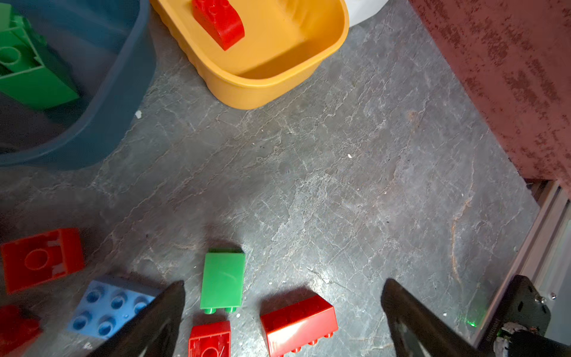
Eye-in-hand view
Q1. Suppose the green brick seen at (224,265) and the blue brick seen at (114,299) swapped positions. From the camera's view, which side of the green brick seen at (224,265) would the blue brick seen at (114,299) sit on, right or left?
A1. right

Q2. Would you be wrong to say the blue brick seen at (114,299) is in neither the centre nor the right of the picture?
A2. no

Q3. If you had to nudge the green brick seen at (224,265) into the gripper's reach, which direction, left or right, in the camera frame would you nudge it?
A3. right

